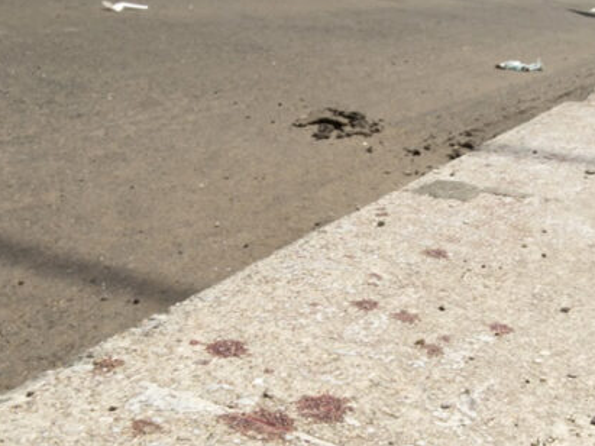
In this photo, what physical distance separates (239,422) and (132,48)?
367cm

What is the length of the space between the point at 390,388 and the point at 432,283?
1.48 feet

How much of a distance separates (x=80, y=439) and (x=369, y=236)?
0.96m

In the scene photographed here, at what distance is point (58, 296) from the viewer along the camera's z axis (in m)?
2.17

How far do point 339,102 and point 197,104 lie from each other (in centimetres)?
69

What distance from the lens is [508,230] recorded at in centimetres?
217

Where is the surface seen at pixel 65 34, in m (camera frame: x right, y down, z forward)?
(-1.19, -0.99, 4.87)

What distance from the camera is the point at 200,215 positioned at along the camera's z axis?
2.75 meters

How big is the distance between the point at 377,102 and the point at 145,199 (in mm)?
1753

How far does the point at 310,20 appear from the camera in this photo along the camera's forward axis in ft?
21.0

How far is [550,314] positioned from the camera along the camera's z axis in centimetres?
174

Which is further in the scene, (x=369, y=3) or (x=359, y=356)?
(x=369, y=3)

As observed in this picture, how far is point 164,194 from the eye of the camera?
9.46 ft

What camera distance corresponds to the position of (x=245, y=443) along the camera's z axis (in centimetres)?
131

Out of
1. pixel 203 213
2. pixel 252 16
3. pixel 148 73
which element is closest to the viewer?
pixel 203 213

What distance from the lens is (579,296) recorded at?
1.82 meters

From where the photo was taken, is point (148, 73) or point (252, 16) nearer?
point (148, 73)

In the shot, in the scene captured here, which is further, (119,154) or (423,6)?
(423,6)

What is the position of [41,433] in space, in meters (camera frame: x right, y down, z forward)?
(-0.36, 0.30, 1.34)

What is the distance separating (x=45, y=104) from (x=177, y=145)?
651 millimetres

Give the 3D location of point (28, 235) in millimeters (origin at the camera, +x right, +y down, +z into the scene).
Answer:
(-708, 31, 2510)

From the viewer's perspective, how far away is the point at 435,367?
1.53 meters

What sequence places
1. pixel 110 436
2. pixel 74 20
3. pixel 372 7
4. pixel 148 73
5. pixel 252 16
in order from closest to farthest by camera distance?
pixel 110 436 < pixel 148 73 < pixel 74 20 < pixel 252 16 < pixel 372 7
